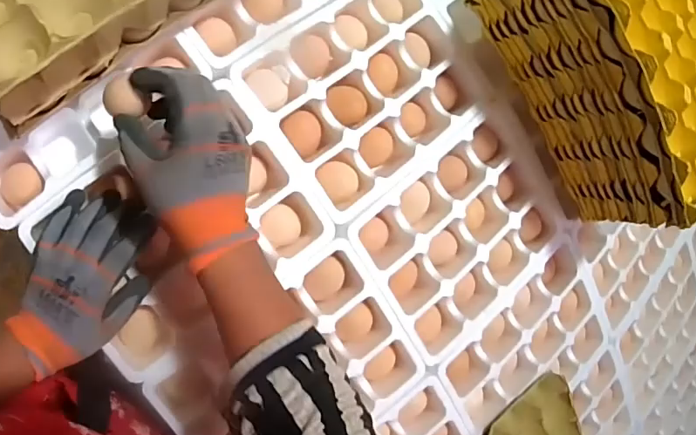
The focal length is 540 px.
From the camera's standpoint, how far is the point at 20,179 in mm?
421

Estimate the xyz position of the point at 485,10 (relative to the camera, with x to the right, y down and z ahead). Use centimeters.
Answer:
(15.9, -21.3, 53.2)

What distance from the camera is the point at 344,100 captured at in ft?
1.80

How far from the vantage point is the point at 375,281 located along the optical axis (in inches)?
20.80

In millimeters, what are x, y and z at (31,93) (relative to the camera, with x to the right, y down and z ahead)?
(-238, -98, 350)

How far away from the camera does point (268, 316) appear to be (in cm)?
36.6

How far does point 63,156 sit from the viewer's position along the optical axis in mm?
465

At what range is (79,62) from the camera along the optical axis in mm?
362

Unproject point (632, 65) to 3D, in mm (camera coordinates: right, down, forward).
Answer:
(269, -129, 422)

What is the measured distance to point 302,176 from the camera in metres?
0.50

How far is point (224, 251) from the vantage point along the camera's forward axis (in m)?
0.36

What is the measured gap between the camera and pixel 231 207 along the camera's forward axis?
37.3 centimetres
